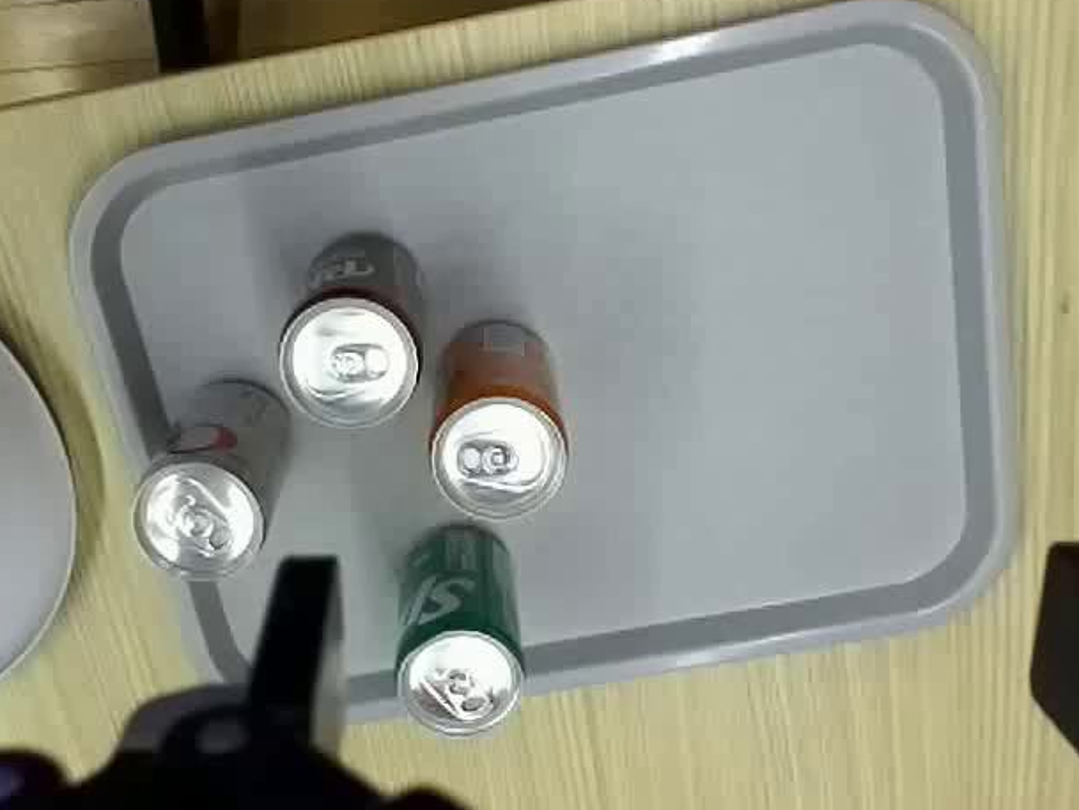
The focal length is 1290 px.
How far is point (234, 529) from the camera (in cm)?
53.1
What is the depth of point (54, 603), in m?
0.652
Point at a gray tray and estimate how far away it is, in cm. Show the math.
Position in the image: (707, 197)
Edge pixels: (510, 73), (630, 674)
Span in pixels = √((630 − 510)² + (674 − 73)²) = 613 px
Physical span ≈ 30.3 cm
Depth = focal length × physical span ÷ span in pixels = 1290 × 30.3 ÷ 613 = 63.8 cm
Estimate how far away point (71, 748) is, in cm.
69.9
